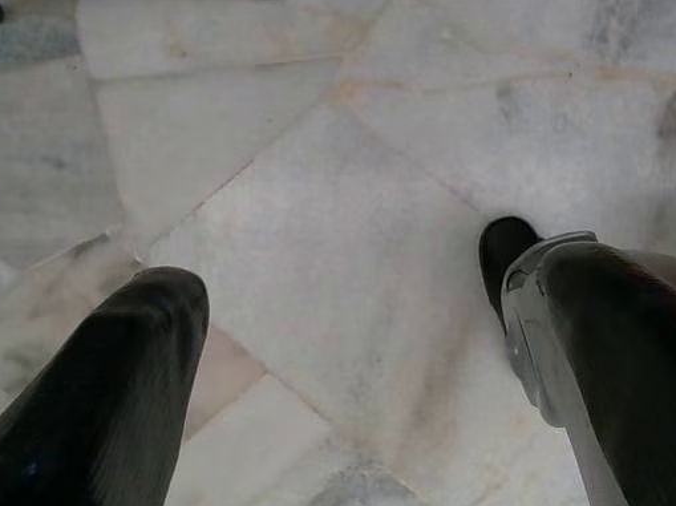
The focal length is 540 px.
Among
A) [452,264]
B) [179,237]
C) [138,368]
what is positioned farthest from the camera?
[179,237]

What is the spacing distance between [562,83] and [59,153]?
0.638 metres

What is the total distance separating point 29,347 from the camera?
77.3 cm

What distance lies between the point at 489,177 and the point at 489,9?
0.608 feet

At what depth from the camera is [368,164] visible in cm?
64.1

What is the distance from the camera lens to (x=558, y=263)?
0.100 meters

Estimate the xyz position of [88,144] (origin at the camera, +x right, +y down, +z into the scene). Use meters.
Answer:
(-0.329, -0.144, 0.716)

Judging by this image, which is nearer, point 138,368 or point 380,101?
point 138,368

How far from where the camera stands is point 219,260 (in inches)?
27.16

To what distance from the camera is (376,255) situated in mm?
647

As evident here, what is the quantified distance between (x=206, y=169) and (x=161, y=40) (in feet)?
0.560

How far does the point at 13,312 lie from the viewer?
2.534ft

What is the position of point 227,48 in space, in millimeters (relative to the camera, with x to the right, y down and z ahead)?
(-134, -250, 662)

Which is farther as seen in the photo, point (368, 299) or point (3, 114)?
point (3, 114)

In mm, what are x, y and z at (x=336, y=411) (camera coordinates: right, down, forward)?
(-1, 197, 674)

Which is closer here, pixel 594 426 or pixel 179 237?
pixel 594 426

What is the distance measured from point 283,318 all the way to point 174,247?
0.170m

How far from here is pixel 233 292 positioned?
690 mm

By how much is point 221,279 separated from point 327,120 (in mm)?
240

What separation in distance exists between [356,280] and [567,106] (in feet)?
1.013

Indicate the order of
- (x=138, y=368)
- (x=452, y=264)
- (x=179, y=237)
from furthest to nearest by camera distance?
(x=179, y=237), (x=452, y=264), (x=138, y=368)

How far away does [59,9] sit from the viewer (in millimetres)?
706

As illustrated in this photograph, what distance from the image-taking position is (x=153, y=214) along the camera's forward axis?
2.311 feet
